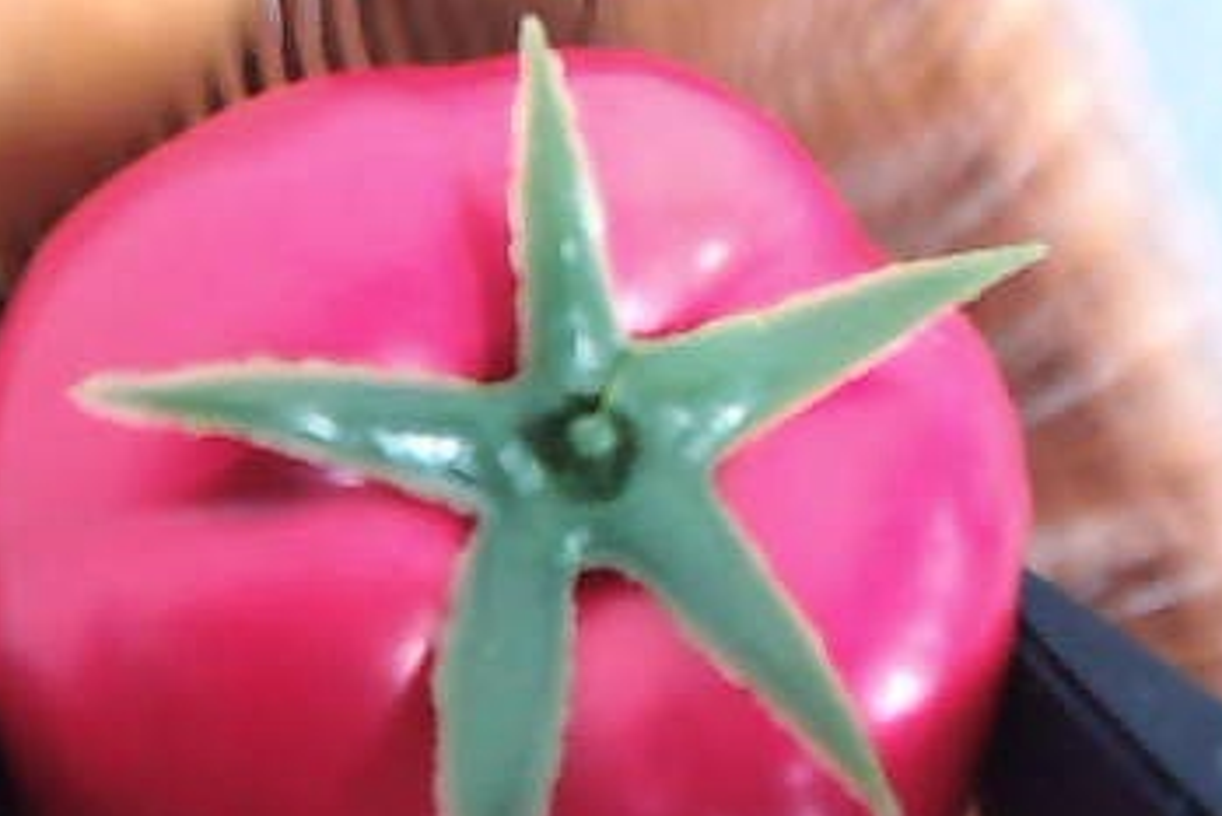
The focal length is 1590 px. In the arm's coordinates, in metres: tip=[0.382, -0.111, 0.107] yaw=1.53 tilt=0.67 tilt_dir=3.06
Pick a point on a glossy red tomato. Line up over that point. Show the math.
Glossy red tomato: pixel (512, 534)
Going straight down, the gripper lands at: (515, 601)
Gap right in the image ≈ 0.000 m
Gap up in the image ≈ 0.003 m
Image right, in the arm's axes = (cos(yaw), sin(yaw)) = (cos(1.53), sin(1.53)) = (0.041, 0.999)
Image up, in the arm's axes = (-sin(yaw), cos(yaw)) = (-0.999, 0.041)
Move = gap right · image right + gap up · image up = 0.000 · (0.041, 0.999) + 0.003 · (-0.999, 0.041) = (-0.003, 0.000) m
Target = tip + move = (0.382, -0.111) + (-0.003, 0.000) = (0.379, -0.111) m
Distance to move = √((-0.003)² + 0.000²) = 0.003 m
Lined up already (within 0.02 m)? 0.003 < 0.02, so yes
